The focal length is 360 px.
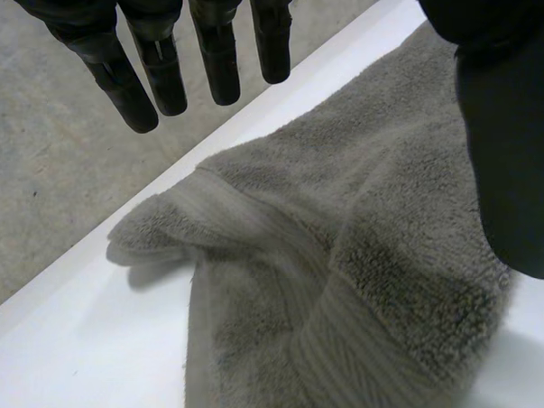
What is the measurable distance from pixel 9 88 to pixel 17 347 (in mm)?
376

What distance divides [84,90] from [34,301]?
332 millimetres

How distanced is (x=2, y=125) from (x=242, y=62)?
16.49 inches

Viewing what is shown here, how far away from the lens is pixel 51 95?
0.556 m

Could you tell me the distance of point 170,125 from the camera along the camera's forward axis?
65.6 centimetres

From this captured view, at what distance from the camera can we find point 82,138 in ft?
1.923

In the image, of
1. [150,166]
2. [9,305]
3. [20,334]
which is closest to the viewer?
[20,334]

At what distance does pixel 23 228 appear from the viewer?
1.840ft

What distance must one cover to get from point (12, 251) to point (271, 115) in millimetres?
462

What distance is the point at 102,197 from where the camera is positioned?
613 millimetres

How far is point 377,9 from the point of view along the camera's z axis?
0.786 m

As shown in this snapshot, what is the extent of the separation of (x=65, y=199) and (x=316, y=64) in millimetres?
508

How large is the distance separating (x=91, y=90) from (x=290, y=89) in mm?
335

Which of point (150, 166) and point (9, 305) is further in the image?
point (150, 166)

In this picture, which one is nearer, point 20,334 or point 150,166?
point 20,334

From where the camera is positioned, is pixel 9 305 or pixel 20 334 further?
pixel 9 305

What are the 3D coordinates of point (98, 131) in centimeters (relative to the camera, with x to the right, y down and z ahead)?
(-29.0, -12.2, 59.7)

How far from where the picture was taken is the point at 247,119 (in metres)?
0.632

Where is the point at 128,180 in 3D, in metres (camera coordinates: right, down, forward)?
(-0.254, -0.041, 0.632)

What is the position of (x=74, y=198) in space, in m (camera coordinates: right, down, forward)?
(-0.329, -0.010, 0.592)

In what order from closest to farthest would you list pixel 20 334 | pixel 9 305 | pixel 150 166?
pixel 20 334 → pixel 9 305 → pixel 150 166

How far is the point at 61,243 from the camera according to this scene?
23.23 inches

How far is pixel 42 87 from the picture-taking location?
0.548 meters
